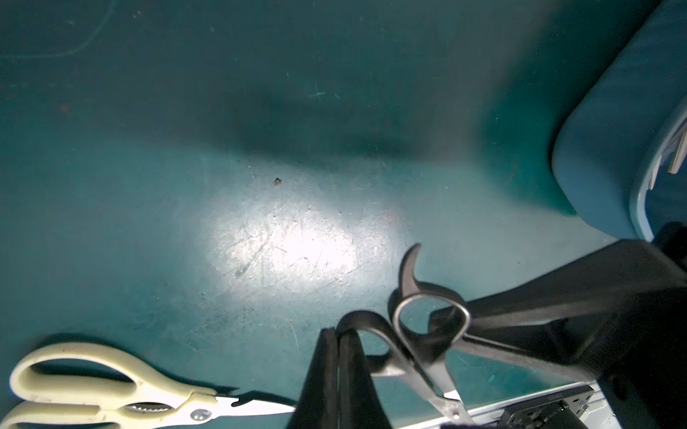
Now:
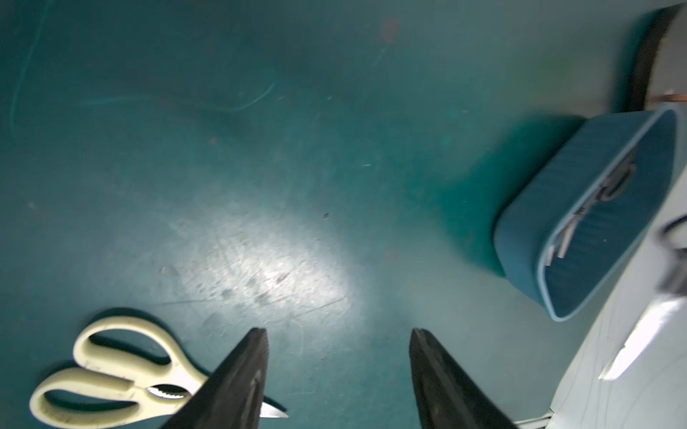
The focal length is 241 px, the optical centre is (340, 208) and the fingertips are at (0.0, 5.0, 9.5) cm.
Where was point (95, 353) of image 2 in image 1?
[39, 386]
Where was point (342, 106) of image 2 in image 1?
out of view
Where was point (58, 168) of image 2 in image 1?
out of view
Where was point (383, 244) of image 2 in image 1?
[375, 203]
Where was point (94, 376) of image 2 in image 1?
[52, 406]
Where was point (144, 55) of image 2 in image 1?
out of view
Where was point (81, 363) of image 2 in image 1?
[26, 397]
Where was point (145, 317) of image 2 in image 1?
[89, 339]
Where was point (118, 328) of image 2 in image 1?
[51, 358]
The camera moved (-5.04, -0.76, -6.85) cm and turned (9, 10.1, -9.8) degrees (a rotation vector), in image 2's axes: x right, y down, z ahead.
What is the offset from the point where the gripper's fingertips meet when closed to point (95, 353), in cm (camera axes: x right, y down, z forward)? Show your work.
In image 1: (39, 386)
Lens distortion: small
With the camera's turn undone = (39, 386) rotated by (-9, -10.1, 9.8) degrees = (-224, 443)
Parallax in x = -224 − 95 = -319 px
Pixels from centre = -224 − 340 = -564 px
Depth = (focal length × move right − pixels from centre × move ahead) / parallax = (241 × (-5.04) − (-564) × (-6.85)) / (-319) = (-1214.64 − 3863.4) / (-319) = -5078.04 / (-319) = 15.9 cm
Right of the camera ≈ -16.2 cm
Down from the camera ≈ 9.0 cm
From the fingertips = (right, down, depth) − fingertips = (-16.2, 9.0, 15.9) − (0.0, 5.0, 9.5) = (-16.2, 4.0, 6.4) cm
Would the fingertips close on that exact spot? no
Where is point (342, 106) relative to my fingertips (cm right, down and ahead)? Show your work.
In image 1: out of view, so can't triangulate
Depth ≈ 18.7 cm
Right of the camera ≈ 0.2 cm
Down from the camera ≈ -7.4 cm
From the fingertips = (right, down, depth) − fingertips = (0.2, -7.4, 18.7) − (0.0, 5.0, 9.5) = (0.2, -12.4, 9.2) cm
Would the fingertips close on that exact spot? no
